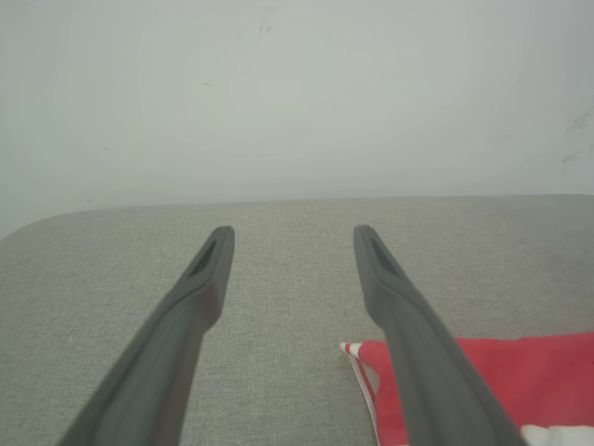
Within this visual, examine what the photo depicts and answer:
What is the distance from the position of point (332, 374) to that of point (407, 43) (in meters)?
0.570

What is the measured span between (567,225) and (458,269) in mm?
250

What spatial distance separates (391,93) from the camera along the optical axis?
0.588 m

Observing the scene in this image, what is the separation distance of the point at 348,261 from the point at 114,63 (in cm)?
51.7

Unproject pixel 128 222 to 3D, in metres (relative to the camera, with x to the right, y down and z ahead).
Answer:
(-0.243, -0.001, 0.442)

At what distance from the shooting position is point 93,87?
1.741ft

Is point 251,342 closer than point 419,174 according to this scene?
Yes

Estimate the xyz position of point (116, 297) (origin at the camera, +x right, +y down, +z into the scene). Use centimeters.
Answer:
(-18.1, 7.4, 30.9)

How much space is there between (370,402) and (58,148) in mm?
684

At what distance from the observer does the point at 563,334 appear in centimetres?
27.3

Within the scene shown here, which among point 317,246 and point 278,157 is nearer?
point 317,246

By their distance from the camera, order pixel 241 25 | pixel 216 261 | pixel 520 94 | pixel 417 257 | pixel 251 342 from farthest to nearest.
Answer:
pixel 520 94 → pixel 241 25 → pixel 417 257 → pixel 251 342 → pixel 216 261

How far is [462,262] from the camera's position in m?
0.358

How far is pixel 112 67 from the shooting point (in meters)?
0.516

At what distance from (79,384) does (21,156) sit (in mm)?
566

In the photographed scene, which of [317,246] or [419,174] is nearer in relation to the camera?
[317,246]

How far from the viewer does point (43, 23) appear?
0.472 meters

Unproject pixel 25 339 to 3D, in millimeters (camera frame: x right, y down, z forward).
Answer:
(-241, 103, 269)

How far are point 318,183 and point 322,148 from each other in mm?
79

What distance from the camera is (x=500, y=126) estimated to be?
2.130 ft

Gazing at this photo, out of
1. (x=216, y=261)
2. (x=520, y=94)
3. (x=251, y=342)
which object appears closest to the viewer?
(x=216, y=261)

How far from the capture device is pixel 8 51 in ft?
1.597

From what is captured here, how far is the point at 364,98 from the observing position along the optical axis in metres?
0.586
